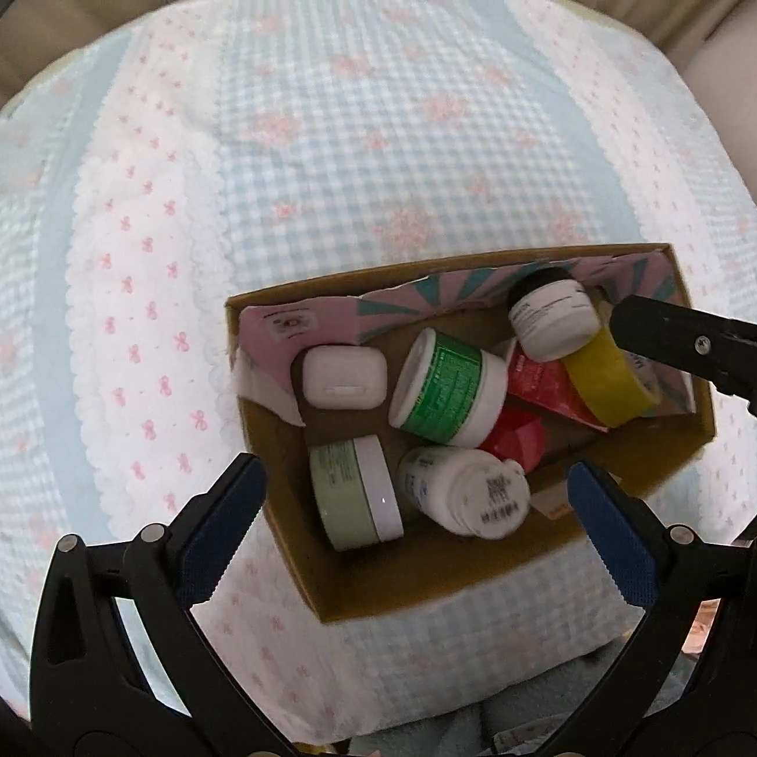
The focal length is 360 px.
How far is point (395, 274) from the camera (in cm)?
18.5
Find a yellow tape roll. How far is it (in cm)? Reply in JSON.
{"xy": [617, 385], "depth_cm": 23.8}
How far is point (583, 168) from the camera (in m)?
0.341
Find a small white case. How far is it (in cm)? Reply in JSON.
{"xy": [342, 377], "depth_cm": 23.3}
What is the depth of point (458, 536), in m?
0.217
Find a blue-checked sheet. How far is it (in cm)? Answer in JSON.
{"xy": [219, 148], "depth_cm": 25.7}
